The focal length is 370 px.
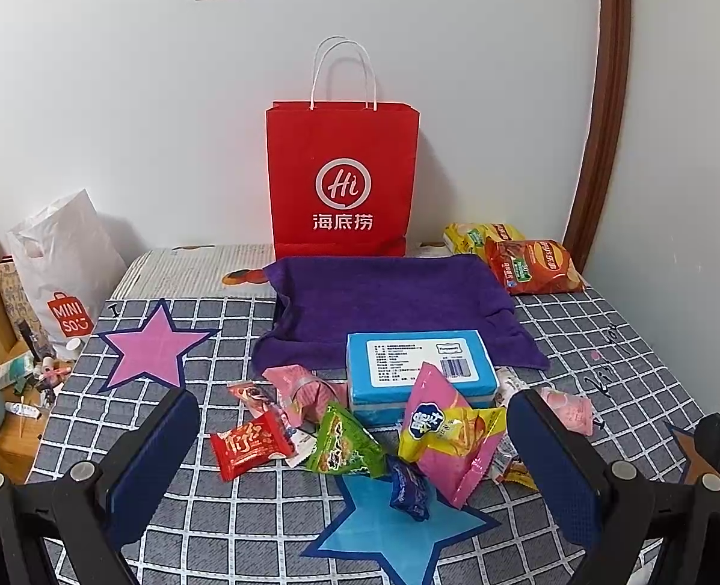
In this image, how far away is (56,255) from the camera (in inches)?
18.47

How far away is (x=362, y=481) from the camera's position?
0.320m

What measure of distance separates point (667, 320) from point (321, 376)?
2.230 feet

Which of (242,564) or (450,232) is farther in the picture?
(450,232)

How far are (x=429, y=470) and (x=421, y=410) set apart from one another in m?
0.061

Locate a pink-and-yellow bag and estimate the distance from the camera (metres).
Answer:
(448, 431), 0.305 metres

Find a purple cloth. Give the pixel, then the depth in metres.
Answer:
(391,305), 0.553 metres

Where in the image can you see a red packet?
(251, 444)

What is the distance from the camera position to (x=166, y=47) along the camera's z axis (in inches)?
18.29

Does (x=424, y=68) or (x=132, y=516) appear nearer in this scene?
(x=132, y=516)

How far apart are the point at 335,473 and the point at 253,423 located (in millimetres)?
96

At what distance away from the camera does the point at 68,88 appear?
0.449 m

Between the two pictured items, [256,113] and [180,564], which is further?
[256,113]

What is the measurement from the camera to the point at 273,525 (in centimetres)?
27.2

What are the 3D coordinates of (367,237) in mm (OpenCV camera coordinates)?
(12, -90, 609)

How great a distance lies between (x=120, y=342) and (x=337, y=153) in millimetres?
419

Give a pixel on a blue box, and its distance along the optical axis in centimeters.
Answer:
(376,382), 36.1 centimeters

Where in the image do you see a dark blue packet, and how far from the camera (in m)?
(410,489), 0.285 m

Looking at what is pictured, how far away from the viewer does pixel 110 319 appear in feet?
1.555

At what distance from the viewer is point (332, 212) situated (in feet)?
1.887

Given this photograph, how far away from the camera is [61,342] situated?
57.2 centimetres

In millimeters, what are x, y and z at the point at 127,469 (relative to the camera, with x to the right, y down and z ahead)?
(-52, 40, 64)

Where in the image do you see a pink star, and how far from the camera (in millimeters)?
[150, 353], 436 millimeters
